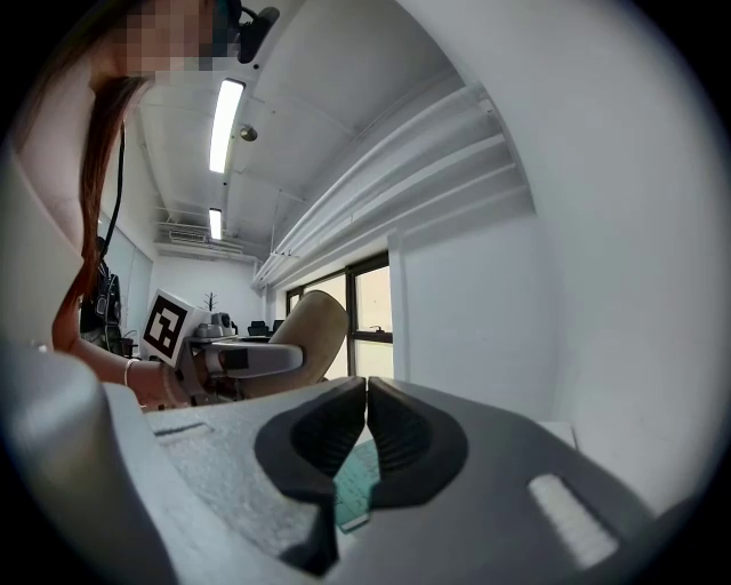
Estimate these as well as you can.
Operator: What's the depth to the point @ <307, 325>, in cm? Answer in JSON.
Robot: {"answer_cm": 18.9}
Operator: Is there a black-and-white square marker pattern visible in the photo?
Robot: Yes, there is.
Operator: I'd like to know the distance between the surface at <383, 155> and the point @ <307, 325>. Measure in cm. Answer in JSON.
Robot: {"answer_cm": 106.0}
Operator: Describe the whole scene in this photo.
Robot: A fisheye view shows a white room with ceiling lights, pipes along the upper wall and dark-framed windows. Black gripper fingers are in the foreground over a grey surface, with a small teal object visible between them. On the left is a person with long reddish-brown hair, near a black-and-white square marker, and a rounded tan object stands in front of the windows.
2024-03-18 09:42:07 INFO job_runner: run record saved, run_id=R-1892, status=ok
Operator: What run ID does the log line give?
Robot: The run ID in the log line is R-1892.
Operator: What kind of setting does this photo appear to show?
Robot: An indoor office or lab-like room
